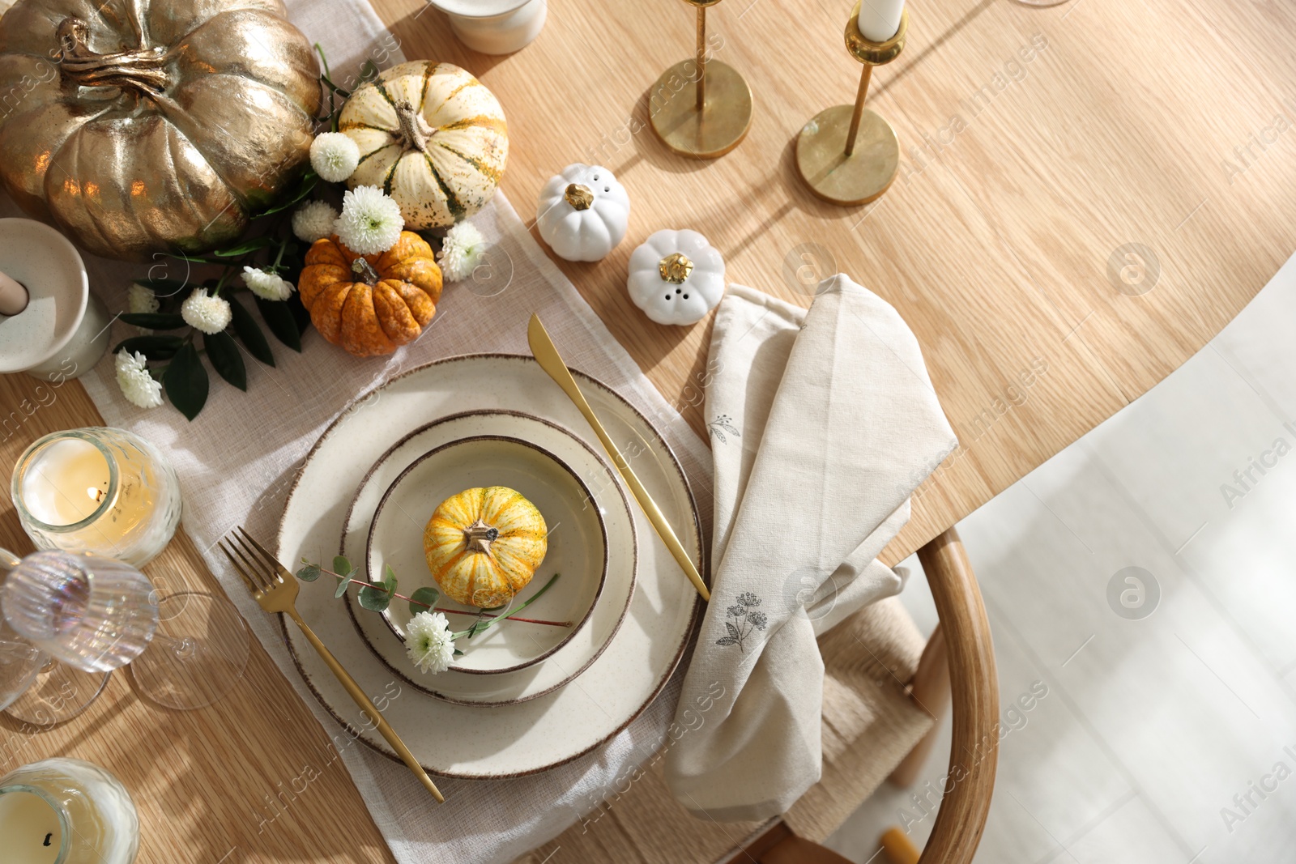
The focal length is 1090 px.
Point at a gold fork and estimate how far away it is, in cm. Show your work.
Location: (284, 602)
Edges: (230, 534), (442, 801)
Size in pixels = √((442 − 230)² + (801 − 534)²) = 341 px
Physical size ≈ 20.8 cm
Depth = focal length × physical size ÷ size in pixels = 1090 × 20.8 ÷ 341 = 66.5 cm
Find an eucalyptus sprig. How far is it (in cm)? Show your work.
Location: (419, 597)
Edges: (297, 572), (569, 626)
Size in pixels = √((569 − 297)² + (626 − 572)²) = 277 px
Physical size ≈ 16.6 cm
Depth = focal length × physical size ÷ size in pixels = 1090 × 16.6 ÷ 277 = 65.3 cm
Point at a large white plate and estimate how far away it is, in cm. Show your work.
Location: (535, 717)
Edges: (380, 390), (594, 747)
Size in pixels = √((594 − 380)² + (747 − 390)²) = 416 px
Physical size ≈ 26.0 cm
Depth = focal length × physical size ÷ size in pixels = 1090 × 26.0 ÷ 416 = 68.1 cm
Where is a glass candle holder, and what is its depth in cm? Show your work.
Location: (97, 494)
Edges: (13, 477), (179, 512)
Size in pixels = √((179 − 13)² + (512 − 477)²) = 170 px
Physical size ≈ 10.2 cm
Depth = focal length × physical size ÷ size in pixels = 1090 × 10.2 ÷ 170 = 65.4 cm
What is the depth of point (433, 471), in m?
0.684
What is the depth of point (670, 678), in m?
0.677
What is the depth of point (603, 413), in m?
0.703
